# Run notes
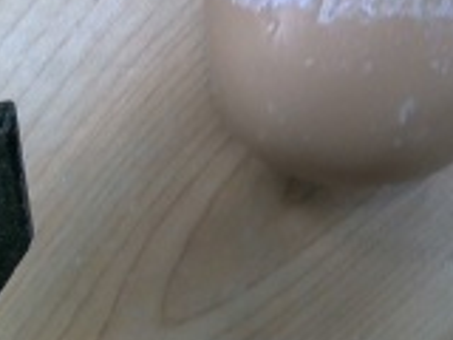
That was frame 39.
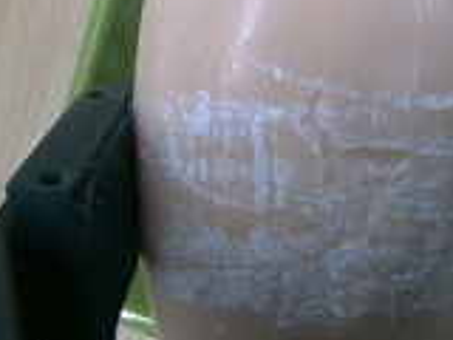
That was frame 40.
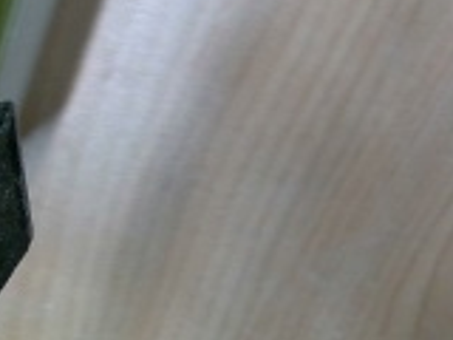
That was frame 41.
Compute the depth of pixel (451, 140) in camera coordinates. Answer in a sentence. The estimated depth of pixel (451, 140) from the camera is 14.6 centimeters.
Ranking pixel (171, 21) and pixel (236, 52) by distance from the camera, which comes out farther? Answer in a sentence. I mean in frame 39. Comparing pixel (171, 21) with pixel (236, 52), the object at greater depth is pixel (171, 21).
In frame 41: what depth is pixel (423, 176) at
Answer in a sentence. Judging by eye, pixel (423, 176) is 15.0 centimeters from the camera.
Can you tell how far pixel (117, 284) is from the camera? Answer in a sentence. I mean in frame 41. Pixel (117, 284) sits 17.5 centimeters from the camera.
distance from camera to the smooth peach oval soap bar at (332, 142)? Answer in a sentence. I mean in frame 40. Along the camera's viewing axis, the smooth peach oval soap bar at (332, 142) is 7.2 centimeters out.
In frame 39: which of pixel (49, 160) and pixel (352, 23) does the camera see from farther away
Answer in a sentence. Looking at pixel (49, 160) and pixel (352, 23), the one further back is pixel (49, 160).
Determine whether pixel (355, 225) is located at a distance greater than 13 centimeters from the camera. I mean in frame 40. no
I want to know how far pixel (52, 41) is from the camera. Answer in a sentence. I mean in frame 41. Relative to the camera, pixel (52, 41) sits at a depth of 15.5 centimeters.
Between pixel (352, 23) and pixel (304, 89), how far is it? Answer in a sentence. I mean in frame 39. The distance from pixel (304, 89) to pixel (352, 23) is 1.3 centimeters.
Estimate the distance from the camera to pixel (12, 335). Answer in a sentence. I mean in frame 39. The camera depth at pixel (12, 335) is 14.7 centimeters.
